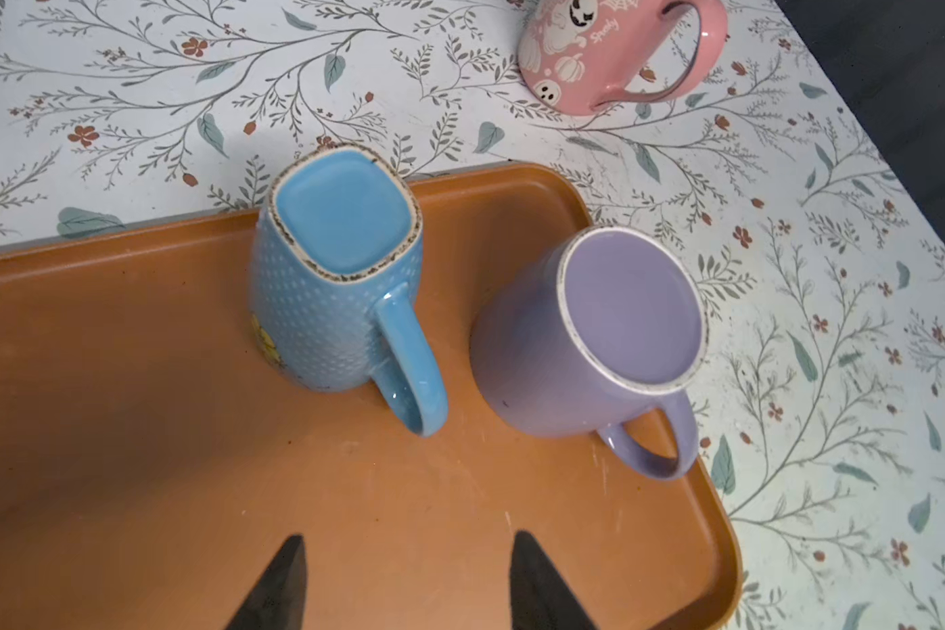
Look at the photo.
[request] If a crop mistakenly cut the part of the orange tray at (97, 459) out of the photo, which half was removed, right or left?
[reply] left
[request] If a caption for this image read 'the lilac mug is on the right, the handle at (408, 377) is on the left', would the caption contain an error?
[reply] no
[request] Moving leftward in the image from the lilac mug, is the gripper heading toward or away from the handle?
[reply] toward
